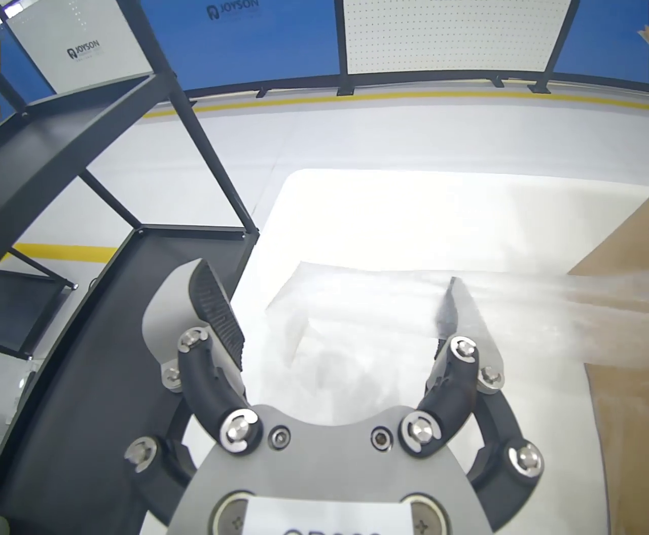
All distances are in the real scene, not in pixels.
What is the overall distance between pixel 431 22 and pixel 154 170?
2.11 metres

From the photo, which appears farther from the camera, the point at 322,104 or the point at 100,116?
the point at 322,104

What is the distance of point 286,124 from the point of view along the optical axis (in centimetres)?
175.4

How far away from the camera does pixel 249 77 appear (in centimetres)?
195.4

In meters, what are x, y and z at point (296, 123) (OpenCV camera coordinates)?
(-0.256, -1.062, 1.747)

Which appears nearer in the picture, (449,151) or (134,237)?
(134,237)

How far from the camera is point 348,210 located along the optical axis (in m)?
0.33

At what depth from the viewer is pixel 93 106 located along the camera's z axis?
354 mm

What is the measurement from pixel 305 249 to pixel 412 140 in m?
1.51

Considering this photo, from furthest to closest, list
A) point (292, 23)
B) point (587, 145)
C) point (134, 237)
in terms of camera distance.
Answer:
point (292, 23)
point (587, 145)
point (134, 237)

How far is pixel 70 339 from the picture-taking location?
1.691 ft

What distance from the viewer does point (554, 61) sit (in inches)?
59.74

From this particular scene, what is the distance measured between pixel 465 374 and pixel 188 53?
2.74m

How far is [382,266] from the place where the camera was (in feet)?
0.90

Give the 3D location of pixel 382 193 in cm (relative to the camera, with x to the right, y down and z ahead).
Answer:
(7.2, -10.5, 34.0)

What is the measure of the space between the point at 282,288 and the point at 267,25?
2274 millimetres

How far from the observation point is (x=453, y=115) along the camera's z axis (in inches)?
62.64
